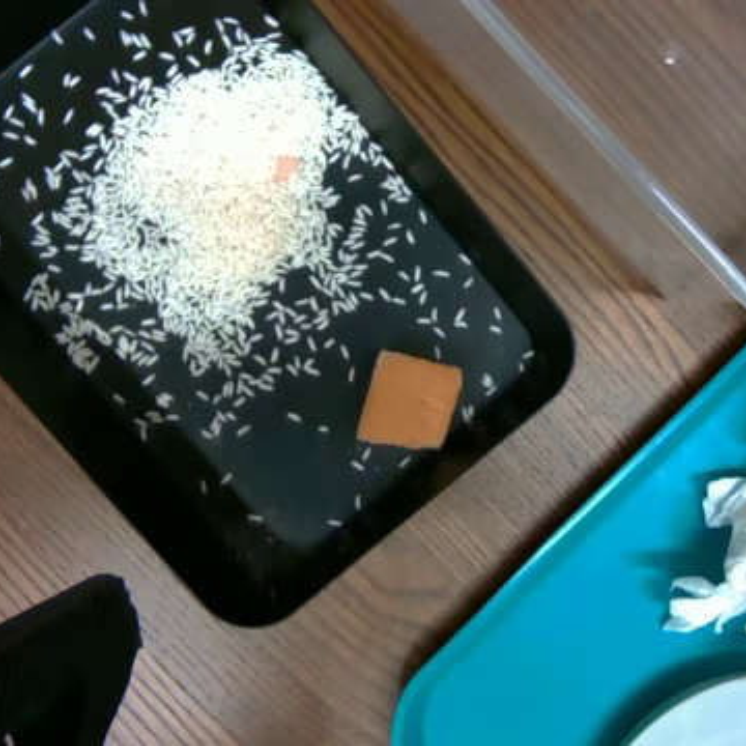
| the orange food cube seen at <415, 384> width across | 3.7 centimetres |
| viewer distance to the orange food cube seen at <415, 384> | 28.5 centimetres |
